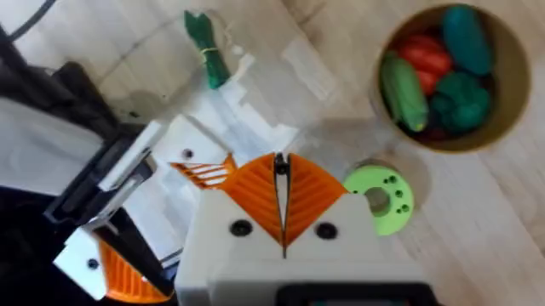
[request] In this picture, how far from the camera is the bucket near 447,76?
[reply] 12.8 in
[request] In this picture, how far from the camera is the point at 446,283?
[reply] 15.9 in
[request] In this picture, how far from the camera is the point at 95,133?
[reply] 10.1 in
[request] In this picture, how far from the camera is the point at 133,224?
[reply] 18.3 in
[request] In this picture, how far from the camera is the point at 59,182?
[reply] 9.3 in
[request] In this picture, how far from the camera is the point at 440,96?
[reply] 13.2 in
